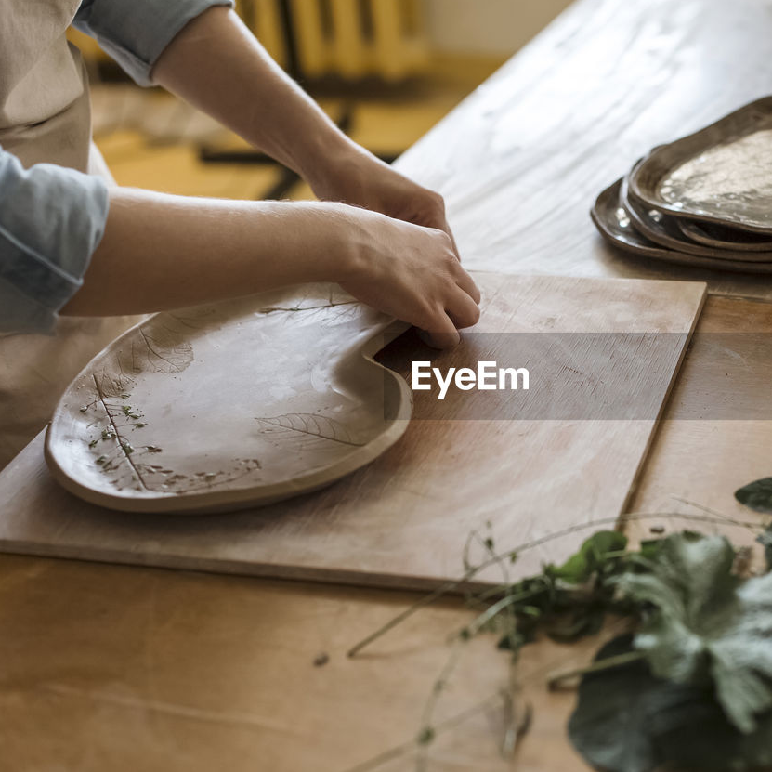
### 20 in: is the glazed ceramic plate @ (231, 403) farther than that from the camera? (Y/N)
Y.

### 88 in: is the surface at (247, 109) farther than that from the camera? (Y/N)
N.

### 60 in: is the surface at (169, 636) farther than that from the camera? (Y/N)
N.

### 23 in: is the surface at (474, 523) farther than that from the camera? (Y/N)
Y.

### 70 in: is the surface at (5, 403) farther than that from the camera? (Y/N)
N.

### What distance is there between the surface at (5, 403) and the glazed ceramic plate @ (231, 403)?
Approximately 274 mm.

